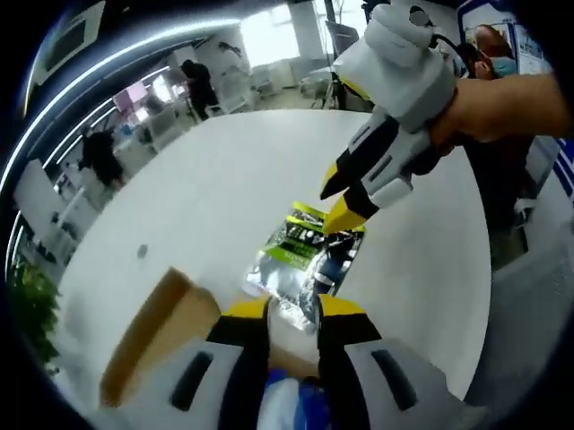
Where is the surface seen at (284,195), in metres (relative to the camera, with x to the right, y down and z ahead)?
(-0.016, -0.031, 0.332)

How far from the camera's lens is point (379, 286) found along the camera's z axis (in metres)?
0.198

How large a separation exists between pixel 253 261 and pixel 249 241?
1.42 inches

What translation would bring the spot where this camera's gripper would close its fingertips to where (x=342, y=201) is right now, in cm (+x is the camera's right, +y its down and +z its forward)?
(4.5, -6.1, 3.9)

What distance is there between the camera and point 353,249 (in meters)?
0.238

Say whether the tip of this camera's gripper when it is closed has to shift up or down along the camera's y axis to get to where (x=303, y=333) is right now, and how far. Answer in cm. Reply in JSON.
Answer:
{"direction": "down", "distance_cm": 8.3}

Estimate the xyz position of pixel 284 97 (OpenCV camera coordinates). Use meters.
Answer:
(-0.205, -2.540, 3.584)

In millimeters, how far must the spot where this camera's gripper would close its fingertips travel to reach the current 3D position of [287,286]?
106

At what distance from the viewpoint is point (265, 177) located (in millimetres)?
380

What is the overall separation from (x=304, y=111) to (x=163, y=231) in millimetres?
598

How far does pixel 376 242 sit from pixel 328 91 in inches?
87.28

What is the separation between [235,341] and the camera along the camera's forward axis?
61mm

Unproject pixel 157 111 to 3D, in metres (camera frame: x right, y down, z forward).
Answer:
(-1.636, -1.220, 1.578)

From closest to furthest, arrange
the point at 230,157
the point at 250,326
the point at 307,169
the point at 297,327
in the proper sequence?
1. the point at 250,326
2. the point at 297,327
3. the point at 307,169
4. the point at 230,157

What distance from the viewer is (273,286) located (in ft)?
0.741

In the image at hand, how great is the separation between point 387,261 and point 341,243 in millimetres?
67

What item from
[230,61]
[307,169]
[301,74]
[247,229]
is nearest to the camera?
[247,229]

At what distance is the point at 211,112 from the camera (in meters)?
2.377

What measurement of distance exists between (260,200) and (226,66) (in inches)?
119.79

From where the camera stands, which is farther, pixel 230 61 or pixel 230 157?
pixel 230 61

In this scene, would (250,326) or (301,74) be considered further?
(301,74)

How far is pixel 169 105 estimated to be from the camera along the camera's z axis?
170.7 centimetres

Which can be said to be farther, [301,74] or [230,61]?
[301,74]

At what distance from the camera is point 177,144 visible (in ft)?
2.403

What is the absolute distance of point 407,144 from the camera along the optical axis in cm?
10.9

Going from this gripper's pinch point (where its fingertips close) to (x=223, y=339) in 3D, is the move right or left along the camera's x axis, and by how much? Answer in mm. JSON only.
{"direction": "left", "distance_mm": 26}

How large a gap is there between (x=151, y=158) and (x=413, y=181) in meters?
2.958
